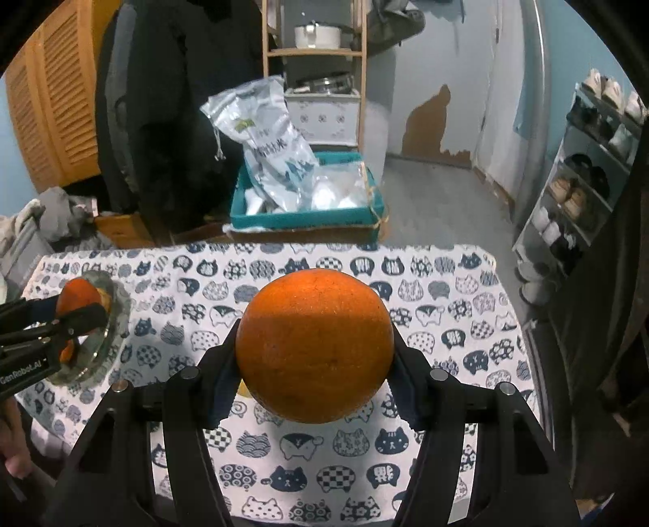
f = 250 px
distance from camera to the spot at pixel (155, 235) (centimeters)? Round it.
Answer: 87 cm
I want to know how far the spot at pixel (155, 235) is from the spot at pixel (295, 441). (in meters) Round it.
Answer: 0.94 m
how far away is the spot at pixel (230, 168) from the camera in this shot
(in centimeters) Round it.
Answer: 62 cm
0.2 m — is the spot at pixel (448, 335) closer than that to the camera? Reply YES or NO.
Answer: NO
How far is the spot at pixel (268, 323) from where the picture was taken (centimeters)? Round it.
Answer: 8 cm
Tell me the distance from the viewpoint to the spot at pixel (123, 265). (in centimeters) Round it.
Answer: 41 cm
